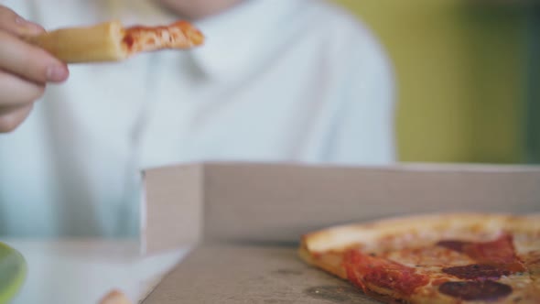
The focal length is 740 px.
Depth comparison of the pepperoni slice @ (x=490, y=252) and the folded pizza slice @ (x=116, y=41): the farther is the pepperoni slice.
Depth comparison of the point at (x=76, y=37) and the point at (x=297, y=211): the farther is the point at (x=297, y=211).
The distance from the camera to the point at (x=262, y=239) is 59.9cm.
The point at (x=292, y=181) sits 60.1cm from the camera.
